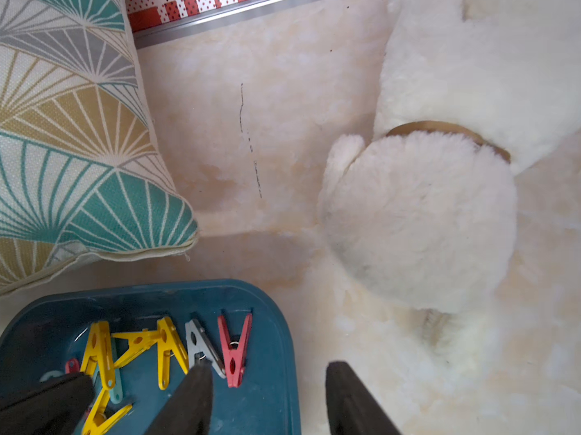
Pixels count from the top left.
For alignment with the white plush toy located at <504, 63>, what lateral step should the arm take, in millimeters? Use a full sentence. Centering the tool tip on the white plush toy located at <504, 63> calls for a sideways translation of 145 mm to the right.
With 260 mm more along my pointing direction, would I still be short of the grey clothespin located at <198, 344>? Nope
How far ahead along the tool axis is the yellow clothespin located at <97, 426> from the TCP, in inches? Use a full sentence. Ignoring sideways offset, the yellow clothespin located at <97, 426> is ahead of the fingertips along the gripper's axis by 3.2 in.
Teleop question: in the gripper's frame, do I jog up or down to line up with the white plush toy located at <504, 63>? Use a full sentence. To aim directly at the white plush toy located at <504, 63>, the end effector must shift, in its own frame, up.
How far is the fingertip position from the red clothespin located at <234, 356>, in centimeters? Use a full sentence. The straight-line distance between the gripper tips and the red clothespin located at <234, 356> is 15.7 cm.
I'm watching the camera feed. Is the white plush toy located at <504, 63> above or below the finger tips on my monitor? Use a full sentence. The white plush toy located at <504, 63> appears above the finger tips in the frame.
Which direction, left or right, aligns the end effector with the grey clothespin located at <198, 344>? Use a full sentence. Relative to my fingers, the grey clothespin located at <198, 344> is on my left.
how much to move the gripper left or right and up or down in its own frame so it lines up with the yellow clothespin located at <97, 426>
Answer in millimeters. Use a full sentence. To center the yellow clothespin located at <97, 426> on the tool axis, the gripper moves 151 mm to the left and 167 mm down.
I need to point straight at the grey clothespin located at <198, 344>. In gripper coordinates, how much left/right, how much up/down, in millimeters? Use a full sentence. The alignment correction needed for the grey clothespin located at <198, 344> in the tool frame is 62 mm to the left and 110 mm down.
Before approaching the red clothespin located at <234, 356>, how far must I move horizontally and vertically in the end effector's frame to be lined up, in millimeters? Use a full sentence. To center the red clothespin located at <234, 356> on the tool axis, the gripper moves 29 mm to the left and 112 mm down.
